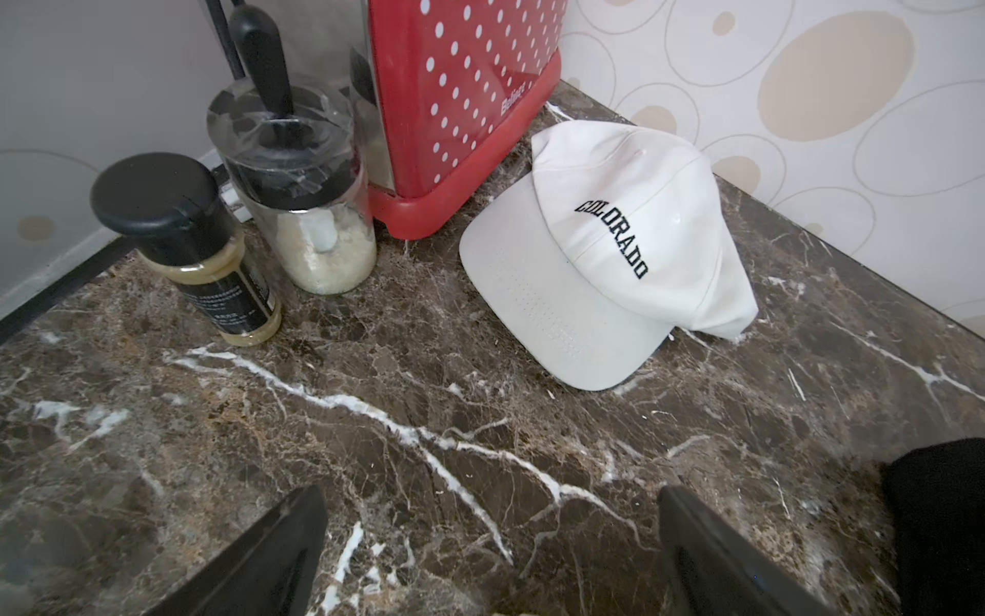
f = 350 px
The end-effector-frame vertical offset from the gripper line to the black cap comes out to 2.5 inches up.
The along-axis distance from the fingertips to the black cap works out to 3.0 inches.
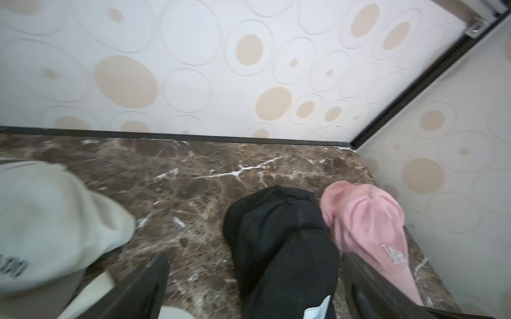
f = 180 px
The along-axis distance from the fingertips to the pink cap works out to 9.3 inches.
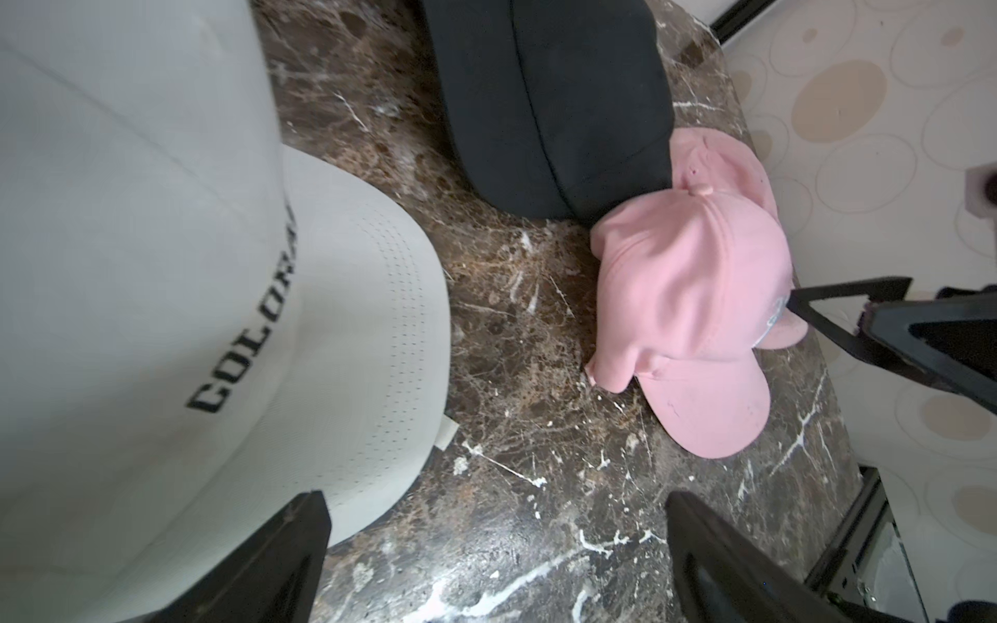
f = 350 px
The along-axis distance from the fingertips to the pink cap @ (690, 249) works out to 5.7 inches.
